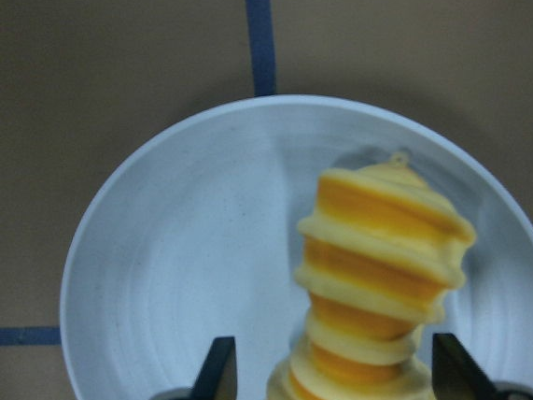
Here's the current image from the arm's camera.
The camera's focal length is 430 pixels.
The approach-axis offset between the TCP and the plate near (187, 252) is 39 millimetres.
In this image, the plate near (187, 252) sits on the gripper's left.
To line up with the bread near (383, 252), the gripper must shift right.
